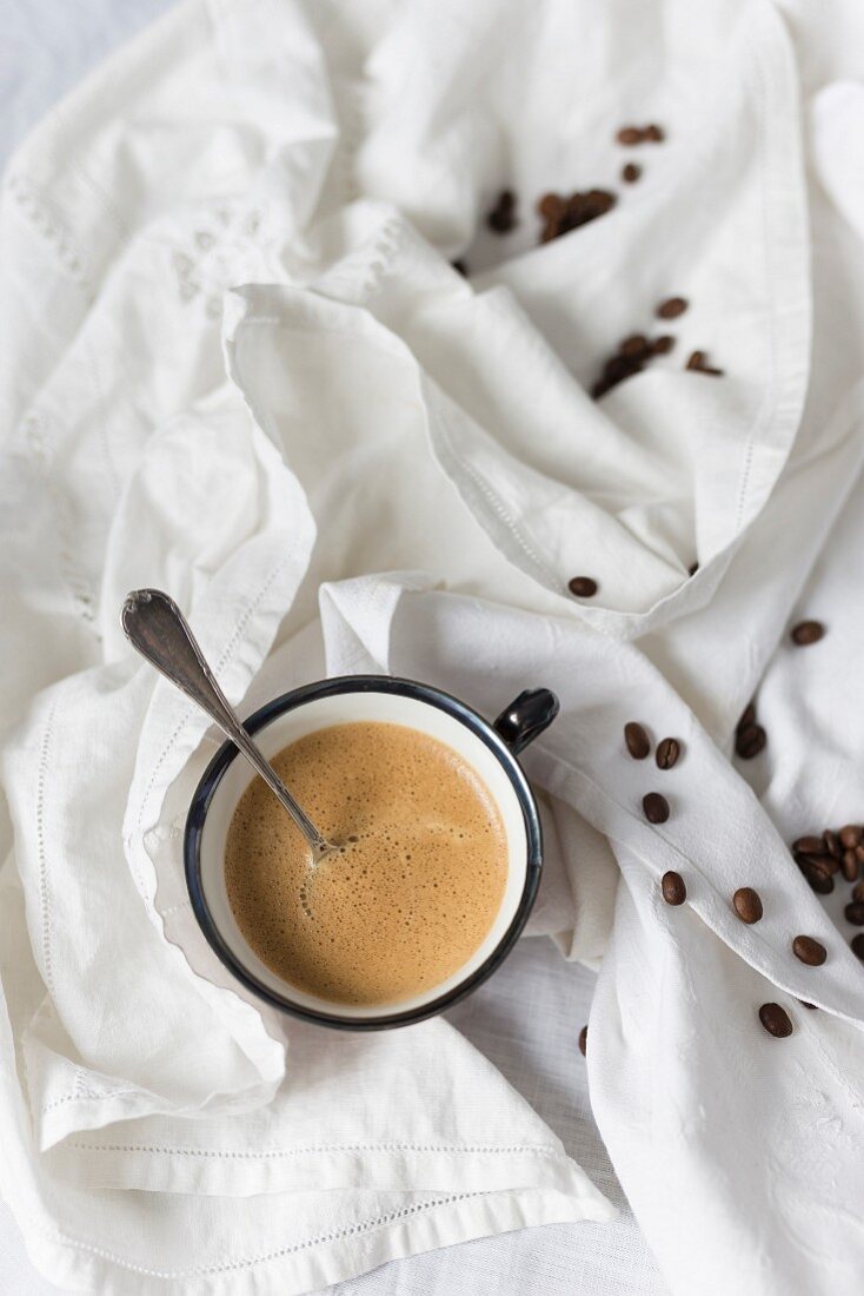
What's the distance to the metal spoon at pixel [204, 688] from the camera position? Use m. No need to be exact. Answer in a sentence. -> In this image, the depth of the metal spoon at pixel [204, 688] is roughly 0.44 meters.
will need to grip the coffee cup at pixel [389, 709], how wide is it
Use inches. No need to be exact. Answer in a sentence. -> Width-wise, the coffee cup at pixel [389, 709] comes in at 3 inches.
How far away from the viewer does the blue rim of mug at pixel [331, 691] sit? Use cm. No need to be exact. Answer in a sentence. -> The blue rim of mug at pixel [331, 691] appears at a camera distance of 45 centimeters.
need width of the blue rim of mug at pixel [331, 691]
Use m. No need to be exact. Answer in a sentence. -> Side to side, the width of the blue rim of mug at pixel [331, 691] is about 0.09 meters.
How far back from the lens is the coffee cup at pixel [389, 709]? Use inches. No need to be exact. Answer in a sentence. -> From the lens, the coffee cup at pixel [389, 709] is about 18 inches away.
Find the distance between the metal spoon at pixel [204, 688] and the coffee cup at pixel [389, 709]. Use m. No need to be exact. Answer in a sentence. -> Going straight from the metal spoon at pixel [204, 688] to the coffee cup at pixel [389, 709] covers 0.05 meters.
